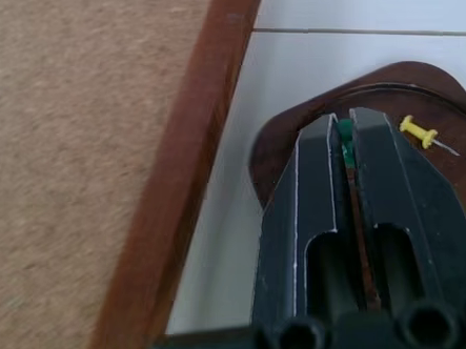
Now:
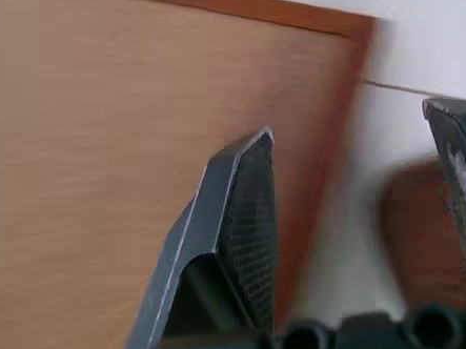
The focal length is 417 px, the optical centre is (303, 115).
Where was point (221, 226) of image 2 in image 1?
on the gripper
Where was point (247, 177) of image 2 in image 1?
on the gripper
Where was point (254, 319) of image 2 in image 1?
on the gripper
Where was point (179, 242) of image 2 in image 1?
on the gripper
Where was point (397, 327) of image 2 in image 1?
on the gripper
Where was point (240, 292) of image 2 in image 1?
on the gripper
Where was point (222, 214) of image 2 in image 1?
on the gripper
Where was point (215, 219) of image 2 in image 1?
on the gripper
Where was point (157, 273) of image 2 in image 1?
on the gripper
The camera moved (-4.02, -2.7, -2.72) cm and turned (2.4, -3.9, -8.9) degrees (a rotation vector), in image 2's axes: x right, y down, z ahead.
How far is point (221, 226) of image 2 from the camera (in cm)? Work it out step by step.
Match in image 1: it moves with the camera, so can't triangulate
Estimated depth: about 6.5 cm
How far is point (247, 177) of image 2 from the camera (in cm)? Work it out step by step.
Match in image 1: it moves with the camera, so can't triangulate
Estimated depth: about 7.9 cm
